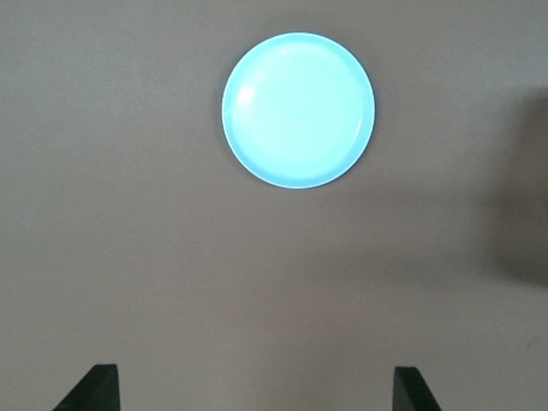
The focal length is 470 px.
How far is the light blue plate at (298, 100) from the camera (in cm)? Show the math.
Physical size: about 18.6 cm
Edge pixels: (298, 33), (298, 188)
Size in the image = 188 - 33 = 155 px
Depth = focal length * physical size / size in the image = 470 * 18.6 / 155 = 56.4 cm
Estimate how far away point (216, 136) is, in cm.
59.1
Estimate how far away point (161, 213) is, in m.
0.610
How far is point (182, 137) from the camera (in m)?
0.592
